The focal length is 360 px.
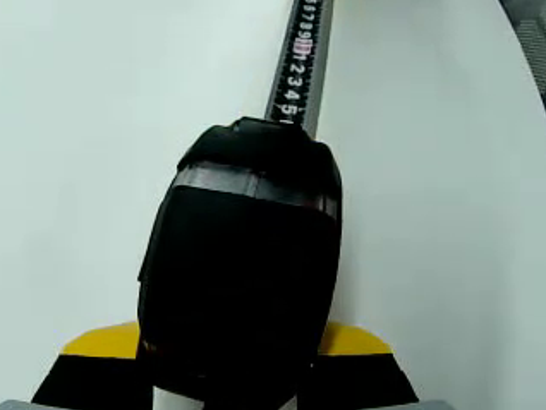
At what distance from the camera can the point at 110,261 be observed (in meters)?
0.16

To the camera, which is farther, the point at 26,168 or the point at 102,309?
the point at 26,168

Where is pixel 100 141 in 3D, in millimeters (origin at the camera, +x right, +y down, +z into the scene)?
(-96, -34, 185)

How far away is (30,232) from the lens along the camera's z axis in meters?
0.16

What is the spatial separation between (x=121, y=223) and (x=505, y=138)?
23.6 centimetres

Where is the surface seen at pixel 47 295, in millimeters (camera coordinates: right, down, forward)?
(-107, 48, 149)

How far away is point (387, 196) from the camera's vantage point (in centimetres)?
18.2

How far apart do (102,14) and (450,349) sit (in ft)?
1.05

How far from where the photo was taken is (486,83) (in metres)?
0.22

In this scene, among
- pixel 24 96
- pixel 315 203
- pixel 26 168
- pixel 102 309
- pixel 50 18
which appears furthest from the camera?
pixel 50 18

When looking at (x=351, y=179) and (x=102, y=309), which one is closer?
(x=102, y=309)

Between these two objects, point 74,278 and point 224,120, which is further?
point 224,120

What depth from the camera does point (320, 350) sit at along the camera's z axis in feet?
0.33

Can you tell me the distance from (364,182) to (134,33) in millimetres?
186

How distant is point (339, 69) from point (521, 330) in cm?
19.1

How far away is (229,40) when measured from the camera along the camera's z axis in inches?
8.73

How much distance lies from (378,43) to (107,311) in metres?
0.23

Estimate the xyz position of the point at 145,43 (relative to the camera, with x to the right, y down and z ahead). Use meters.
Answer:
(-0.086, -0.109, 0.219)

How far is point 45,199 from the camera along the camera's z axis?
168mm

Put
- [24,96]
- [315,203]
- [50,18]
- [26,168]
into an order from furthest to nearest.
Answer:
[50,18] → [24,96] → [26,168] → [315,203]

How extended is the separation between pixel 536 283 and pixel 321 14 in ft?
0.73

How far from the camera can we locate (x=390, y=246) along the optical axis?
171 millimetres

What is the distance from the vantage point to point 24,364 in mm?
133
